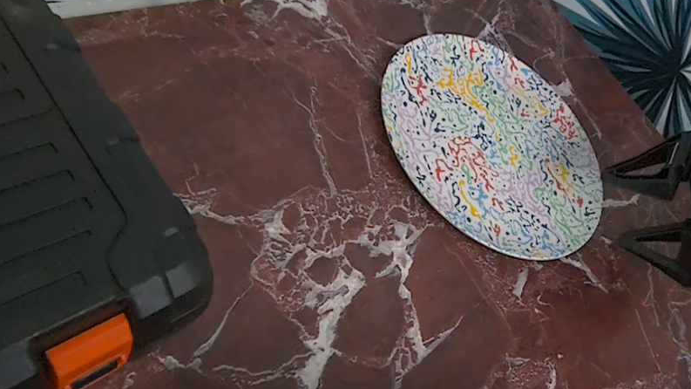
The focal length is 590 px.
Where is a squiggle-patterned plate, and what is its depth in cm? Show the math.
Location: (491, 146)
Edge pixels: (397, 52), (586, 242)
Apparent size = sqrt((586 - 397)**2 + (242 - 52)**2) = 268 px
Real size ~ 25.5 cm
Depth = focal length * real size / apparent size = 590 * 25.5 / 268 = 56.1 cm
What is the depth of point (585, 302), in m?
0.542
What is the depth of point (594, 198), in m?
0.618
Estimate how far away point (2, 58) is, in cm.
31.2
